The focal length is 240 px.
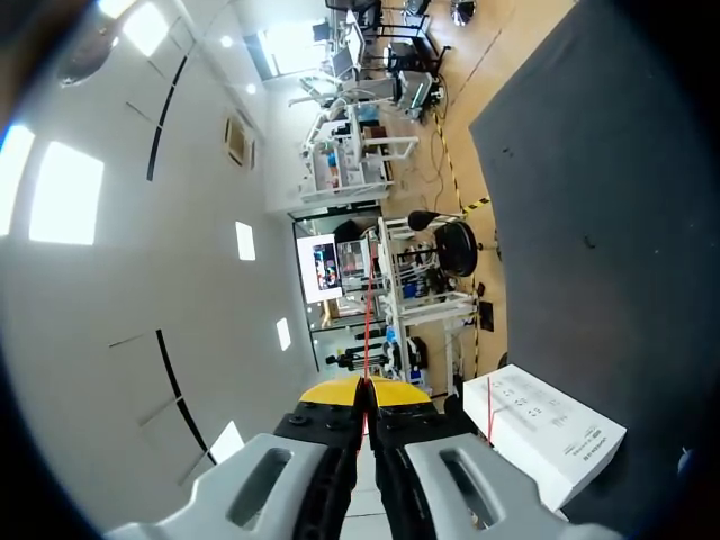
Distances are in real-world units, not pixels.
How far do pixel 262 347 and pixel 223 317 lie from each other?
3.775 feet

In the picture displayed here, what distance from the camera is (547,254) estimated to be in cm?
26.0

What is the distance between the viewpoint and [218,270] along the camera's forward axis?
2.570 meters

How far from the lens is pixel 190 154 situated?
73.05 inches

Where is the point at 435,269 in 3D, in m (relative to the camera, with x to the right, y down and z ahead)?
(0.823, -0.073, 2.715)

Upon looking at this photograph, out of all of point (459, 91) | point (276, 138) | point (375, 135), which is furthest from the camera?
point (276, 138)

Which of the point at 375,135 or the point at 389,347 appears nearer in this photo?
the point at 389,347

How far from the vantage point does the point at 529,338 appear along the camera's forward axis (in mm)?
314

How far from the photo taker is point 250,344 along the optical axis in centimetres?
308.6

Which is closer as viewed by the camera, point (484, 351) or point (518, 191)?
point (518, 191)

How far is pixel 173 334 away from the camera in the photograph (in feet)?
5.160

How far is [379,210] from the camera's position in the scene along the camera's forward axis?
220.00 inches

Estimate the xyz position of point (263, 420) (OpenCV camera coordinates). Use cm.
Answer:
(-153.4, 216.8, 283.7)

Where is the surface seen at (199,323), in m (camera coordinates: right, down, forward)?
(-1.752, 0.504, 2.017)

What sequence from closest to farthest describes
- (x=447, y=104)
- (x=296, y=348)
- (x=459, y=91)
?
(x=459, y=91)
(x=447, y=104)
(x=296, y=348)

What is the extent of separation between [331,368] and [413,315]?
4.549 metres

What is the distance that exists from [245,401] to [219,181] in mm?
2980

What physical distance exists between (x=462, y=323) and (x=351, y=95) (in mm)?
2526

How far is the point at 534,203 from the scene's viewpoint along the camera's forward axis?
0.263 m

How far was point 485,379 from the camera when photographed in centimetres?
34.0

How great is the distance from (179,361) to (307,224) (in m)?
4.692

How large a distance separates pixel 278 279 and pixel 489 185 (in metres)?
4.840

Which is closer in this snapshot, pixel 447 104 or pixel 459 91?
pixel 459 91
